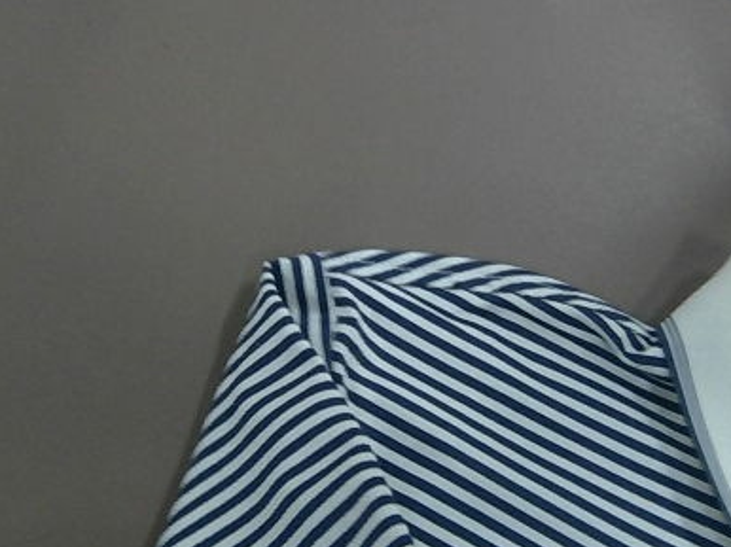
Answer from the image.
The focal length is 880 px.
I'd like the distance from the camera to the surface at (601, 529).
about 26.1 cm
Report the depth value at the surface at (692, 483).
about 27.3 cm
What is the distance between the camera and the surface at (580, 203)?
about 30.6 cm
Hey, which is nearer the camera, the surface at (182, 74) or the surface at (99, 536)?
the surface at (99, 536)
